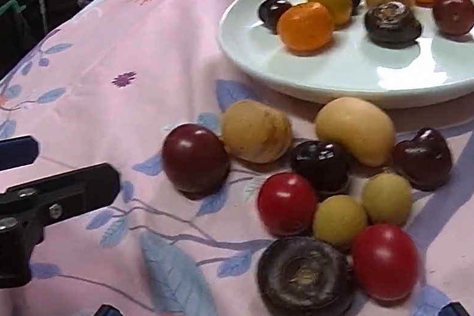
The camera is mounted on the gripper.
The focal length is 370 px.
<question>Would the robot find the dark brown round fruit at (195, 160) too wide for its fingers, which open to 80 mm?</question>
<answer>no</answer>
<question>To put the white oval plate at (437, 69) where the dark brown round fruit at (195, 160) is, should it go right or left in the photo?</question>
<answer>left</answer>
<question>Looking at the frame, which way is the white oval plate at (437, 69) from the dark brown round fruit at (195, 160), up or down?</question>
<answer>up</answer>
